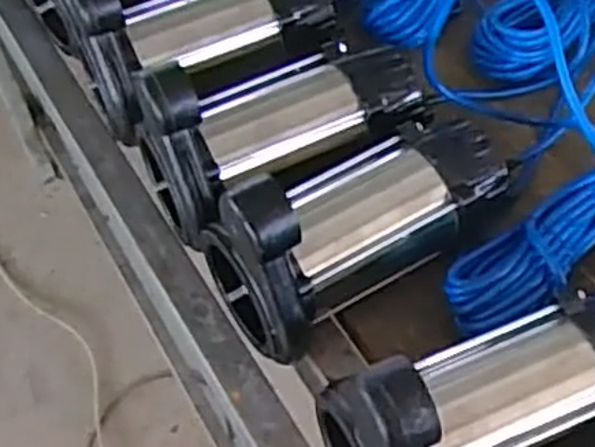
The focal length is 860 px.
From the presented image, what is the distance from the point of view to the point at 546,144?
30.52 inches

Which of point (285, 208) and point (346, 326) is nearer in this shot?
point (285, 208)

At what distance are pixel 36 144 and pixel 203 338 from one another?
4.259 feet

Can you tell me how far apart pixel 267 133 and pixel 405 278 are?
0.539 ft

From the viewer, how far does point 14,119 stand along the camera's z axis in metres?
1.844

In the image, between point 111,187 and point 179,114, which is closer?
point 179,114

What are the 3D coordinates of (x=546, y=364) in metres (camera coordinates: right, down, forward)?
(0.164, 0.093, 0.568)

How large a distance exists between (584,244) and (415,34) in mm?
304

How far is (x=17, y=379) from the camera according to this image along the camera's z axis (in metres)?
1.571

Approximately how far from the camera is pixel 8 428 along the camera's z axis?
1.527 meters

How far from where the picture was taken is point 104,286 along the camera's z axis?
170.5 cm

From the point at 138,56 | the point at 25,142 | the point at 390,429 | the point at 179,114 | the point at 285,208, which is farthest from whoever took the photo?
the point at 25,142

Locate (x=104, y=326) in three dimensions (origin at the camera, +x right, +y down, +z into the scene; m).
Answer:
(-0.373, 0.198, 1.651)

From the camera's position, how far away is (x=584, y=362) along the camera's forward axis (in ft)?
1.852

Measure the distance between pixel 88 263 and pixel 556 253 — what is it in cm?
124.8

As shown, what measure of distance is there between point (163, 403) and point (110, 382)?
11.3cm

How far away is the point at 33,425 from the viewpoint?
60.40 inches

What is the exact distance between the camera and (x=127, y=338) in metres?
1.629

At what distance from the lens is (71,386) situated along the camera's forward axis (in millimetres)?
1573

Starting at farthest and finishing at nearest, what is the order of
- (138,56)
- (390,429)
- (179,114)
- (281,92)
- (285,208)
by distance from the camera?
(138,56) > (281,92) > (179,114) > (285,208) > (390,429)

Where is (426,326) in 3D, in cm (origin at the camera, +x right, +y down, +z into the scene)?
(10.2, 8.2, 68.5)

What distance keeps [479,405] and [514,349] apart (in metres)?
0.050
